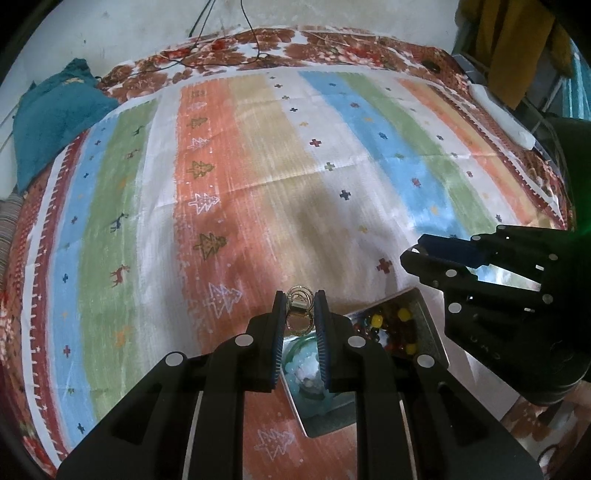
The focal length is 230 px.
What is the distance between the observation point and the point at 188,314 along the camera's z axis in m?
0.214

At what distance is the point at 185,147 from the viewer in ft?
1.080

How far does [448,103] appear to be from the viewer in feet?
1.861

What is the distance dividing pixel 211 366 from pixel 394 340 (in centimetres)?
21.4

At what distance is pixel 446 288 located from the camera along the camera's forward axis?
104mm

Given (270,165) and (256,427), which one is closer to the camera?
(256,427)

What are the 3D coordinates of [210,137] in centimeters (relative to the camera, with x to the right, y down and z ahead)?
(-15.5, -18.5, 34.4)

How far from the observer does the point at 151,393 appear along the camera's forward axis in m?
0.047

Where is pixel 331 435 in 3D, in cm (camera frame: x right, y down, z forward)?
(3.3, 19.6, 17.0)

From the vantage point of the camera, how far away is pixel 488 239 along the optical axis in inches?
4.65

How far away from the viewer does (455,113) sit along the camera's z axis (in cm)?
53.5

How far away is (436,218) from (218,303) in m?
0.327

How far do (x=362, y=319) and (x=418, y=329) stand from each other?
0.061m

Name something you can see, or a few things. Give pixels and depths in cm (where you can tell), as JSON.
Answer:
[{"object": "teal pillow", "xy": [55, 118]}, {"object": "white bar", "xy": [502, 115]}, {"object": "metal tray", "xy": [425, 315], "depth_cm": 18.1}, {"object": "striped cloth", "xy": [259, 166], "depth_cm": 32.2}]

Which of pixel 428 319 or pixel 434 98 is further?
pixel 434 98

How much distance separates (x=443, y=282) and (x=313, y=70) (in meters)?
0.660

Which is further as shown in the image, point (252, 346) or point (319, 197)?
point (319, 197)

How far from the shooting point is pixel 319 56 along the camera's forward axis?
22.52 inches
